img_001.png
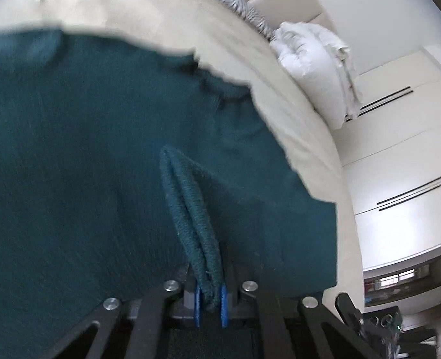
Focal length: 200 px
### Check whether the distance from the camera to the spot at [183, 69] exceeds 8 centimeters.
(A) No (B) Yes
B

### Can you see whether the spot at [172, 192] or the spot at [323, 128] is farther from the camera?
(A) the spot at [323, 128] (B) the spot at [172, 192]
A

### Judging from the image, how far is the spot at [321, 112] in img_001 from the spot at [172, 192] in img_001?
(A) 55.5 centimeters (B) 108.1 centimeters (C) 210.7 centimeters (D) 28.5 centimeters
B

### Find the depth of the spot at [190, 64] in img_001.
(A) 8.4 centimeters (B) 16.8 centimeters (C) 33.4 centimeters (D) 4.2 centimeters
B

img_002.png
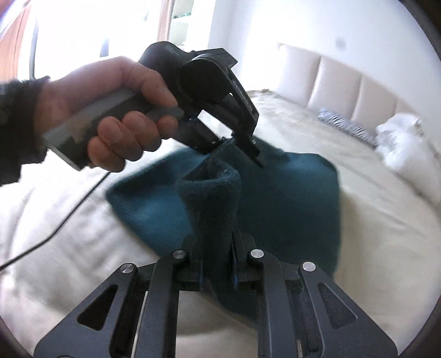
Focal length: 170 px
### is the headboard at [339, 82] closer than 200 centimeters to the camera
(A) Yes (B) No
A

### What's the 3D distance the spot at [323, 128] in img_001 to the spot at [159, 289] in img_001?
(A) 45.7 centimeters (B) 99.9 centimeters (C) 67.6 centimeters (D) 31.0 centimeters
B

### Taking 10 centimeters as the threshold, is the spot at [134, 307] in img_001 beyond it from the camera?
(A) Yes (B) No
B

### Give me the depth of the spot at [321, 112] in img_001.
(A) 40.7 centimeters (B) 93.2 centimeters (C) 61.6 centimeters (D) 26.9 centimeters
B

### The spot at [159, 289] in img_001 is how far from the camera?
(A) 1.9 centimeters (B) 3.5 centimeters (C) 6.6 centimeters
C

